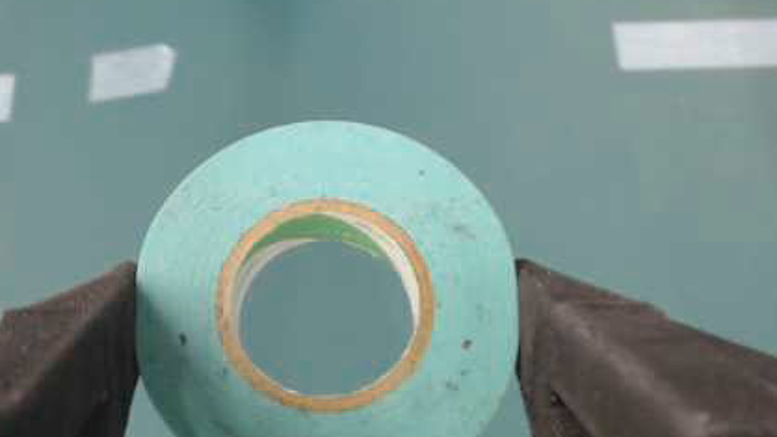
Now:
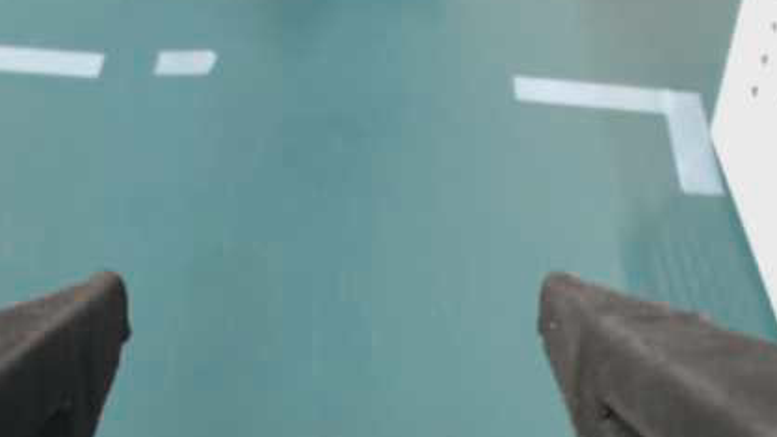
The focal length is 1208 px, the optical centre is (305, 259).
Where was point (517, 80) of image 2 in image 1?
[621, 34]
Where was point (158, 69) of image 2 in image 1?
[93, 94]
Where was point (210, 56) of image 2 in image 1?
[166, 54]
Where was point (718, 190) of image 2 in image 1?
out of view
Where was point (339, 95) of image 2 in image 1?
[359, 102]
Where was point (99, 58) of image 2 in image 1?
[8, 84]
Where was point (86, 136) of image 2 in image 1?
[4, 238]
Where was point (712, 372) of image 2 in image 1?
on the gripper
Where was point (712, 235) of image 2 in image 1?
out of view
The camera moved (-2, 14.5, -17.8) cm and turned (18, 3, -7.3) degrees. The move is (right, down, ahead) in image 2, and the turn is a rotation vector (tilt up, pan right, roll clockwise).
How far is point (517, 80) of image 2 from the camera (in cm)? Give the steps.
In image 1: (621, 34)
Lens distortion: small
Without the rotation = (621, 34) rotated by (-18, -3, 7.3) degrees = (554, 454)
Parallax in y = 454 − 80 = 374 px
Pixels from centre = 454 − 259 = 195 px
Depth = (focal length × move down − pixels from centre × move ahead) / parallax = (1208 × 14.5 − 195 × (-17.8)) / 374 = (17516 − (-3471)) / 374 = 20987 / 374 = 56.1 cm
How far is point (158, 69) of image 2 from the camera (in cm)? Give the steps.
In image 1: (93, 94)
Lens distortion: small
Without the rotation = (93, 94) rotated by (-18, -3, 7.3) degrees = (25, 446)
Parallax in y = 446 − 69 = 377 px
Pixels from centre = 446 − 259 = 187 px
Depth = (focal length × move down − pixels from centre × move ahead) / parallax = (1208 × 14.5 − 187 × (-17.8)) / 377 = (17516 − (-3328.6)) / 377 = 20844.6 / 377 = 55.3 cm
